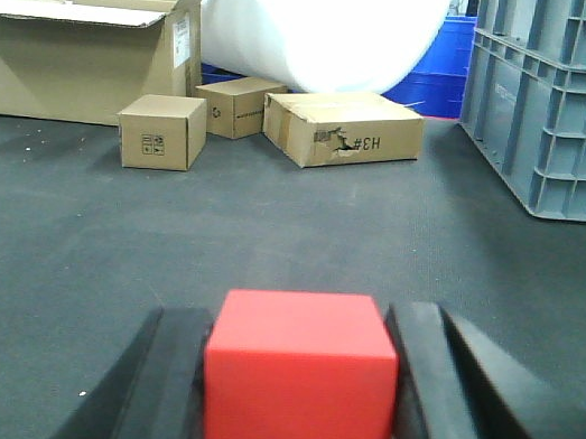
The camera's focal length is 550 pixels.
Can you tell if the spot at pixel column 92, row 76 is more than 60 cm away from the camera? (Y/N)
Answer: Y.
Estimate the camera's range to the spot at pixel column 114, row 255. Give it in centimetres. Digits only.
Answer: 67.9
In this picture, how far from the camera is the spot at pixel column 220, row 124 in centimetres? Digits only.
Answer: 112.6
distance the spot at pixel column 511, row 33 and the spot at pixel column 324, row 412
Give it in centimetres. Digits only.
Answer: 103.9
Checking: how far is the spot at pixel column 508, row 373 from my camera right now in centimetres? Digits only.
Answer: 8.3
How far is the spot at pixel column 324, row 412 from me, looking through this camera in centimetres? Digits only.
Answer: 9.5
